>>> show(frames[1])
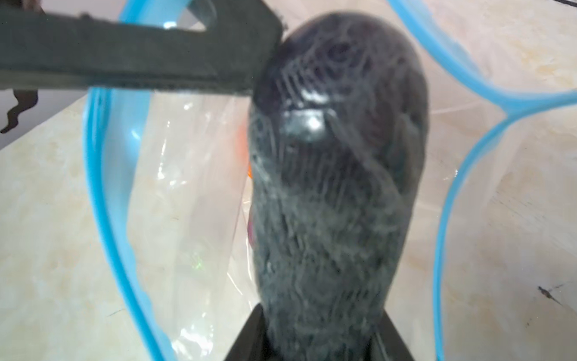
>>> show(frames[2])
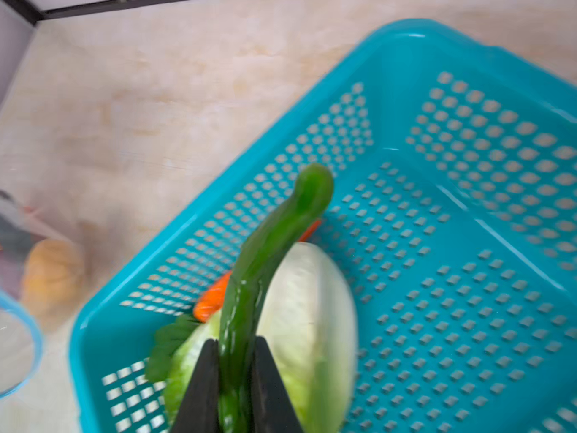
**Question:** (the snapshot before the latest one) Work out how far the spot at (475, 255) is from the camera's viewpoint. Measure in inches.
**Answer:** 8.3

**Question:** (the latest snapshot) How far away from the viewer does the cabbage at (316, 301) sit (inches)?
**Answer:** 8.1

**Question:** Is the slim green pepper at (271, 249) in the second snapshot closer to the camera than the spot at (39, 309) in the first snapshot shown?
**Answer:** Yes

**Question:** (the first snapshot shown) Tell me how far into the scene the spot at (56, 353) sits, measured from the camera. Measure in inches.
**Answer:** 10.7

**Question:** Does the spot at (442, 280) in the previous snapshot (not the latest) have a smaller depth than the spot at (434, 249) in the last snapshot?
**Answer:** Yes

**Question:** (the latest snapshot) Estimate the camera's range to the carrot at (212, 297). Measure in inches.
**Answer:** 10.2

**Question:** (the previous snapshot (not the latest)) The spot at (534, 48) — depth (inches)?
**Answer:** 10.8

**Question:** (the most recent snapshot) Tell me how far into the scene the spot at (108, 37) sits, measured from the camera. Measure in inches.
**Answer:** 17.0

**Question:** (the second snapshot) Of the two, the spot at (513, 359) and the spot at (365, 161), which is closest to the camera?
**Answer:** spot at (513, 359)

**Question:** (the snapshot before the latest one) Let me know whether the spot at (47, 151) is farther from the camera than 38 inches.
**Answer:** No

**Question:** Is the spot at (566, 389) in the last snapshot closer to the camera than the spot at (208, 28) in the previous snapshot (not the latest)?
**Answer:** No

